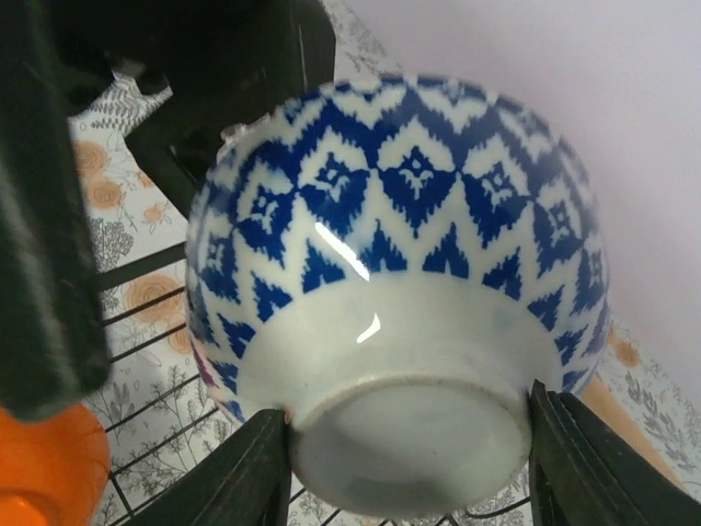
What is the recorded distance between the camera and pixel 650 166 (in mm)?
400

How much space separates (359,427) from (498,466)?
29 mm

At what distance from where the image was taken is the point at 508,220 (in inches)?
3.73

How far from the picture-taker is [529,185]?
9.7cm

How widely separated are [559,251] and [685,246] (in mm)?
400

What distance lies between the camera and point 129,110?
46.2cm

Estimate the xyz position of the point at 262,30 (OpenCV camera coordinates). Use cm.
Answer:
(-2.1, -5.5, 11.4)

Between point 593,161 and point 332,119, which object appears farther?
point 593,161

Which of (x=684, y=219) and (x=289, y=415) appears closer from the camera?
(x=289, y=415)

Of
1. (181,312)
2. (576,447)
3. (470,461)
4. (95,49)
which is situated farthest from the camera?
(181,312)

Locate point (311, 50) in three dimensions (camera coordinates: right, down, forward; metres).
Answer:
(-0.009, -0.052, 0.117)

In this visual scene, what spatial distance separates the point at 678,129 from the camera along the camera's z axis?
368mm

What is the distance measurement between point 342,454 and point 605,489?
1.99 inches

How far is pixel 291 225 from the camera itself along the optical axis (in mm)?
96

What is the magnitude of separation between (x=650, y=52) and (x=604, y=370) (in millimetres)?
300

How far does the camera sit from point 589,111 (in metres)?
0.423

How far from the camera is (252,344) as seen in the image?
10.3 cm

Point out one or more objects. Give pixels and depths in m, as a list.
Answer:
- blue-and-white bowl (397,219): 0.092 m
